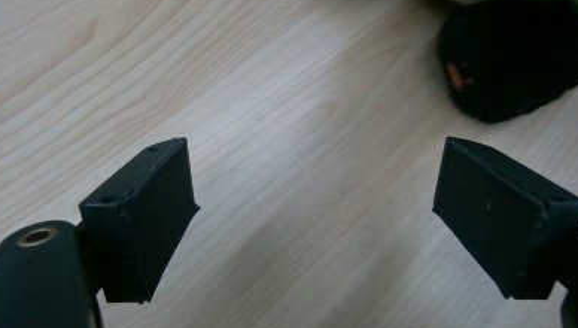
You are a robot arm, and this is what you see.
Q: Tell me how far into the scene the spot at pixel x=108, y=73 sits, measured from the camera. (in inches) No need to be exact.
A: It's roughly 7 in from the lens.
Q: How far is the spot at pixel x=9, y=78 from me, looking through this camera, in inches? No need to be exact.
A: 7 in, roughly.
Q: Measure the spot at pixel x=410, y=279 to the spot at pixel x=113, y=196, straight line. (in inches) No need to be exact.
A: Best guess: 4 in.
